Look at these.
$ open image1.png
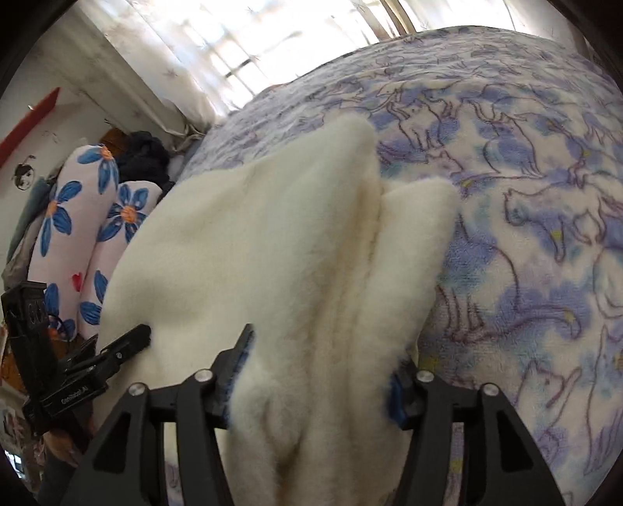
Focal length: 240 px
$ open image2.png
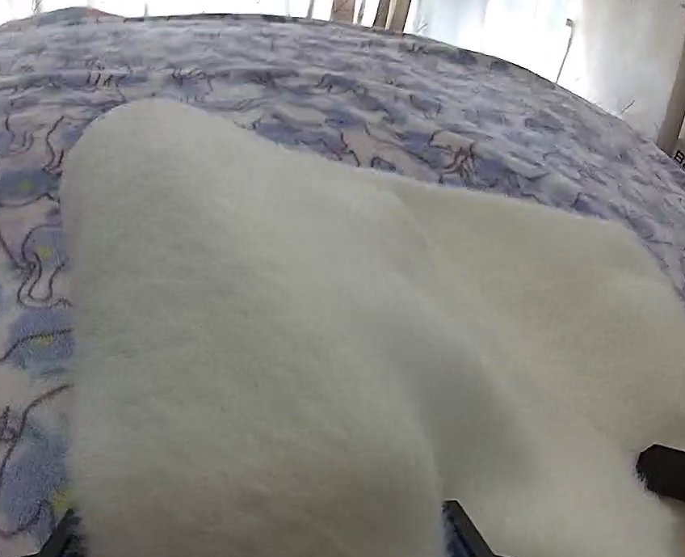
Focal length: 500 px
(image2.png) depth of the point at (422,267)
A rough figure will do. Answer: It's 0.20 meters away.
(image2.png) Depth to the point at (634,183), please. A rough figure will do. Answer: I'd say 0.64 meters.
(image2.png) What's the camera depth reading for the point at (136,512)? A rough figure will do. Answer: Estimated at 0.07 meters.
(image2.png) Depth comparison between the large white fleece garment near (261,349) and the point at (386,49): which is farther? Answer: That would be the point at (386,49).
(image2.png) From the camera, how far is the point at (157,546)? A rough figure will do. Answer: 0.07 meters.
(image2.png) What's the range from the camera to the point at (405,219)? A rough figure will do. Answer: It's about 0.23 meters away.
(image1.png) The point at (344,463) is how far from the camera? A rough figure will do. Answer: Maybe 0.08 meters.
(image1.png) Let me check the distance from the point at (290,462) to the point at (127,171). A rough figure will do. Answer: Looks like 1.02 meters.
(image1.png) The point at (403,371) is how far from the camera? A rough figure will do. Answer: Roughly 0.09 meters.
